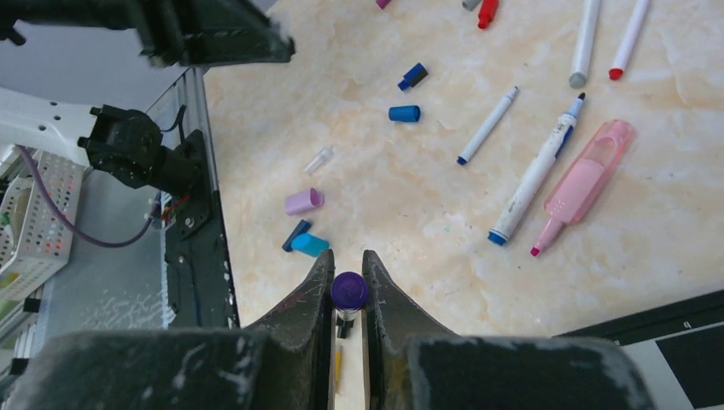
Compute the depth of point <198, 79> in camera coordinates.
around 27.8 inches
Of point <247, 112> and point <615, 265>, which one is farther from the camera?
point <247, 112>
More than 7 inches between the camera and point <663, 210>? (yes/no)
yes
